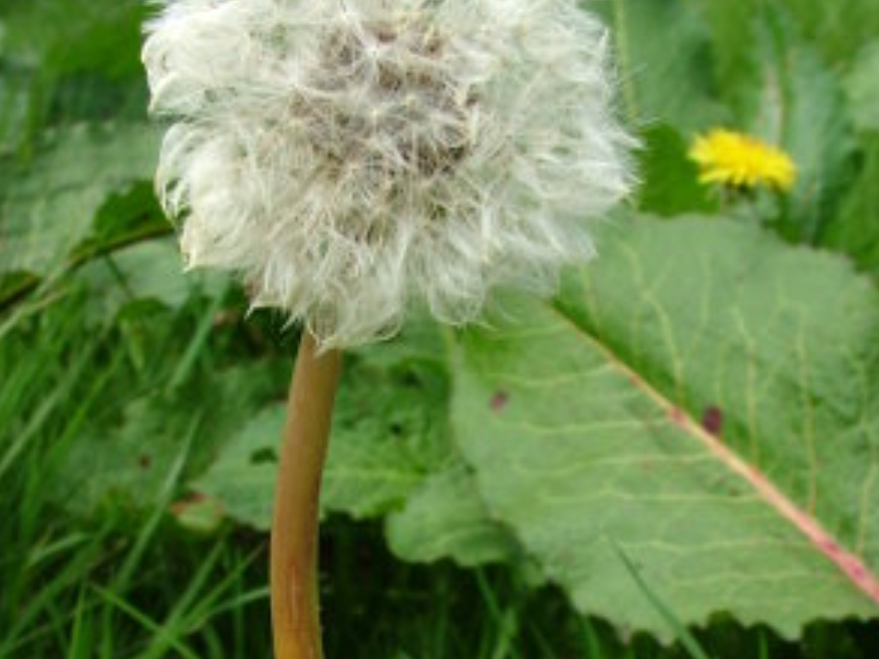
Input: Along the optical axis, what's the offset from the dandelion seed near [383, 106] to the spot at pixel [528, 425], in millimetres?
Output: Approx. 174 millimeters
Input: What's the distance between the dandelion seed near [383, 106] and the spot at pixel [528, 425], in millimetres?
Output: Approx. 177 millimeters
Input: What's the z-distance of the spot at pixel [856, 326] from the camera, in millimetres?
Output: Approx. 444 millimeters
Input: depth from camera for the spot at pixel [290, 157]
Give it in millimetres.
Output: Approx. 282 millimeters
